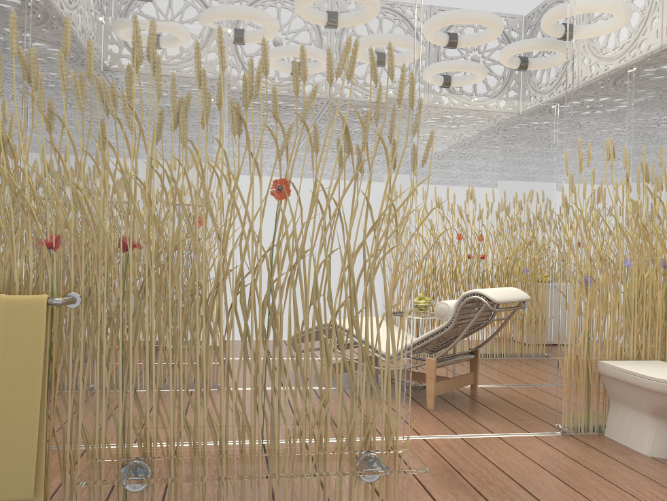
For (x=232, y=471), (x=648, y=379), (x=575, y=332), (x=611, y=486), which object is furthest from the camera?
(x=575, y=332)

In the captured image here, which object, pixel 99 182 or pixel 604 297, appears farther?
pixel 604 297

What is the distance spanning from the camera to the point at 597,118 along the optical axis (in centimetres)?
349

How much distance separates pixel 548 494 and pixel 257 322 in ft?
5.16

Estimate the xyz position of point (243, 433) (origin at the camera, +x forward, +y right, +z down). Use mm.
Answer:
(1902, -285, 576)

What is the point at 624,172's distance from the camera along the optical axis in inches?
138

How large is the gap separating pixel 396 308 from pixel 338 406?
1.20 feet

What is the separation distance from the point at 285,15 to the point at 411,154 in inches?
23.6

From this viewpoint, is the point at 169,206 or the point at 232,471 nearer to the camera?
the point at 232,471

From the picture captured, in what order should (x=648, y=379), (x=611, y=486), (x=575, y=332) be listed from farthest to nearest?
(x=575, y=332) > (x=648, y=379) > (x=611, y=486)

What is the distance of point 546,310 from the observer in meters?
6.13

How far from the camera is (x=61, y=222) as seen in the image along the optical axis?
5.94ft

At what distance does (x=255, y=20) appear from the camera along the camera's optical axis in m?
1.91

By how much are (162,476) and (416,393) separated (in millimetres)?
2999

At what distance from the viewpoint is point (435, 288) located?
5.93 meters

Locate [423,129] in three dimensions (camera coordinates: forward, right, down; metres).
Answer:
(5.91, 0.89, -1.18)

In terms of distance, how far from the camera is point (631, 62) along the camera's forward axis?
3522mm

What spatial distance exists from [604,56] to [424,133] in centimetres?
251

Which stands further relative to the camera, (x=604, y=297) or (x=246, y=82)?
(x=604, y=297)

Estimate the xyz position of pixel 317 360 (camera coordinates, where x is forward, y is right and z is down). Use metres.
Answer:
(1.94, -0.05, 0.35)

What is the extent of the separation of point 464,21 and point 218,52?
12.4ft

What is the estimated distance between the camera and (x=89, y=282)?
1.82 meters

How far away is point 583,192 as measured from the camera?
3469 millimetres
